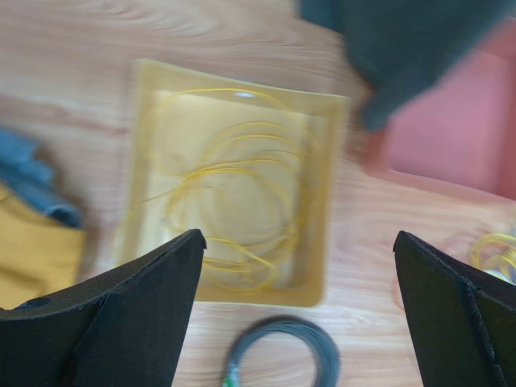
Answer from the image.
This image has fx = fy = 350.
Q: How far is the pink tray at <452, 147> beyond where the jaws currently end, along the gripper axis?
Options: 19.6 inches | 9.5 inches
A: 9.5 inches
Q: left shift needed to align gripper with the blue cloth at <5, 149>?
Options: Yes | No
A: Yes
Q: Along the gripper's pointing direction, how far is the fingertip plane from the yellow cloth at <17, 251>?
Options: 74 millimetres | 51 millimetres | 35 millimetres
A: 51 millimetres
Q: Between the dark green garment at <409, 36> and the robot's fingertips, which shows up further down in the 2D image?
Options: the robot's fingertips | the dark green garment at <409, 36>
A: the robot's fingertips
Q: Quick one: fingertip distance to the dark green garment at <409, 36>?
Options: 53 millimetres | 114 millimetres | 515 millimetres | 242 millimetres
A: 242 millimetres
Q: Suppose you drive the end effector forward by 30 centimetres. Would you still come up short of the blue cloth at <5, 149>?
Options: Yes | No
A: No
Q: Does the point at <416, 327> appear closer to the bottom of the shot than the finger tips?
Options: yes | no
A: yes
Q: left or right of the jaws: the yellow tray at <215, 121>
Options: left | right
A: left
